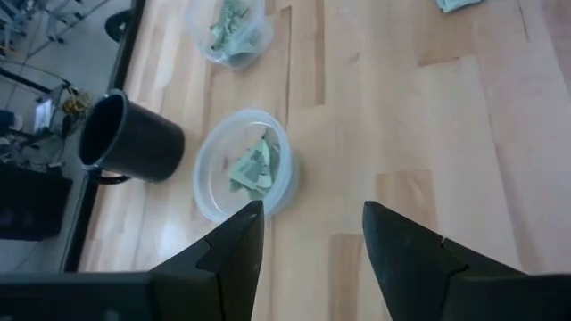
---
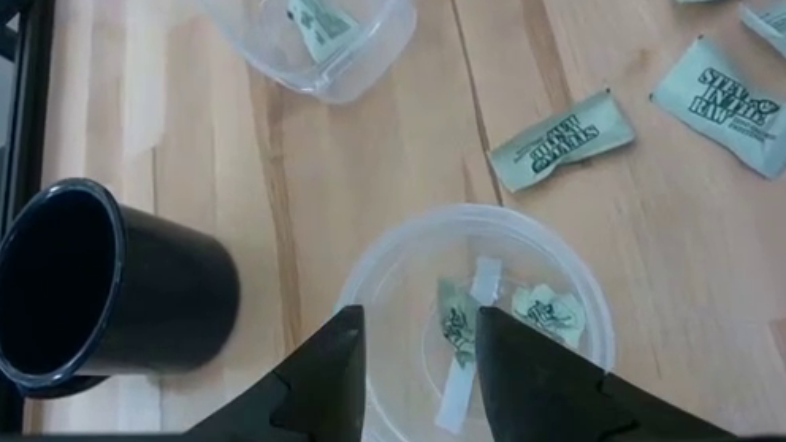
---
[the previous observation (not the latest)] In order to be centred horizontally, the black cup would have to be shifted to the right.
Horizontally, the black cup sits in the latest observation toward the left.
